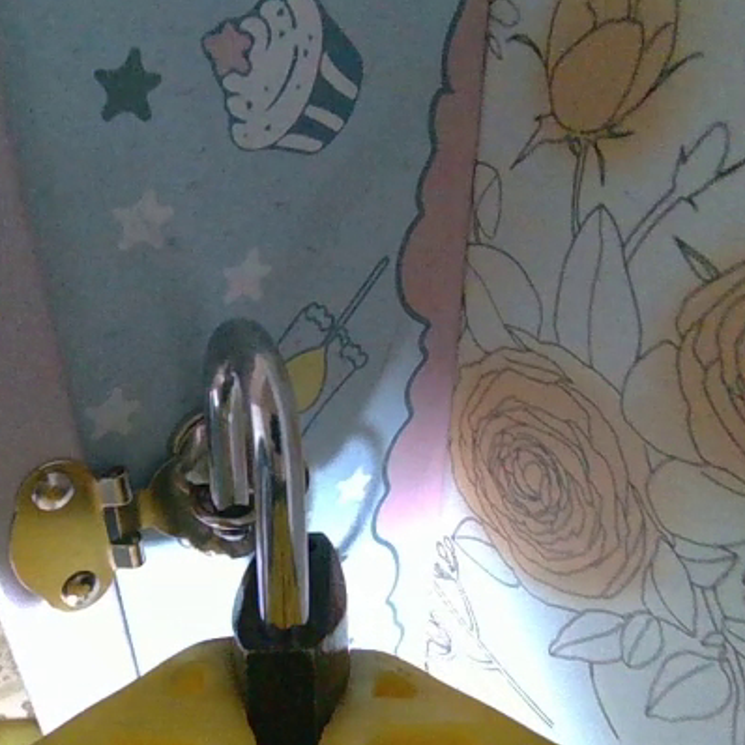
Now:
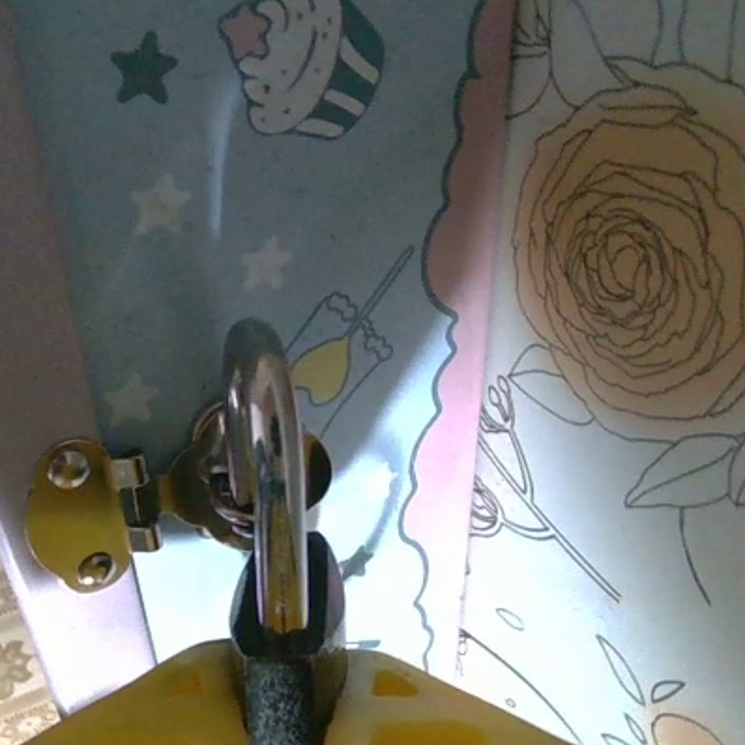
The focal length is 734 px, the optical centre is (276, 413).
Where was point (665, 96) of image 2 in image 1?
[549, 364]
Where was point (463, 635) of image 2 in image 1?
hidden
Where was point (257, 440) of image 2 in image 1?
moved
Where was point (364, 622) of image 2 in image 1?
hidden
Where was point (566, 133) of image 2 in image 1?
[481, 368]
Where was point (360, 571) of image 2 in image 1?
hidden
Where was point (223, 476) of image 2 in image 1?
moved
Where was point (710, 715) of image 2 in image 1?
out of view
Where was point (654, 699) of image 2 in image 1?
out of view
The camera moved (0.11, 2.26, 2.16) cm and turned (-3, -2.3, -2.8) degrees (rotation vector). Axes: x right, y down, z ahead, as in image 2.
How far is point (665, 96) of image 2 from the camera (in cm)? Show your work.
Same point in image 1: (549, 364)
Lens distortion: small
Without the rotation = (549, 364) rotated by (3, 2.3, 2.8) degrees = (587, 339)
Parallax in y = 339 − 96 = 243 px
Pixels from centre = 339 − 413 = -74 px
Depth = (focal length × move down − pixels from centre × move ahead) ÷ parallax = (734 × 2.26 − (-74) × 2.16) ÷ 243 = (1658.84 − (-159.84)) ÷ 243 = 1818.68 ÷ 243 = 7.5 cm
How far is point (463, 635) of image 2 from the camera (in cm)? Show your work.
Same point in image 1: hidden, so can't triangulate
Depth by eye ≈ 14.5 cm
